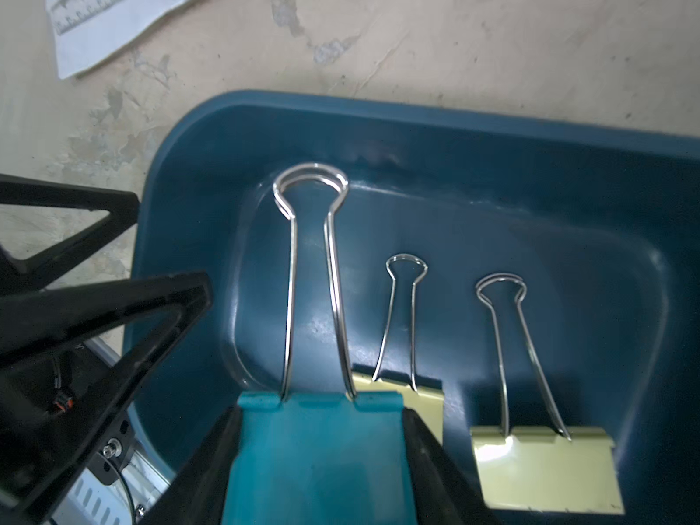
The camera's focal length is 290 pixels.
farther one between pixel column 110, row 383 and pixel column 328, row 306:
pixel column 328, row 306
viewer distance to the teal binder clip at column 316, row 473:
3 inches
nearer to lens (pixel column 112, row 135 / pixel column 593, row 231):
pixel column 593, row 231
nearer the camera, pixel column 234, row 19 or pixel column 586, row 329:
pixel column 586, row 329
dist pixel column 377, row 258 to the teal binder clip at column 316, row 473:
4 inches
pixel column 377, row 258 distance from lens:
7 inches
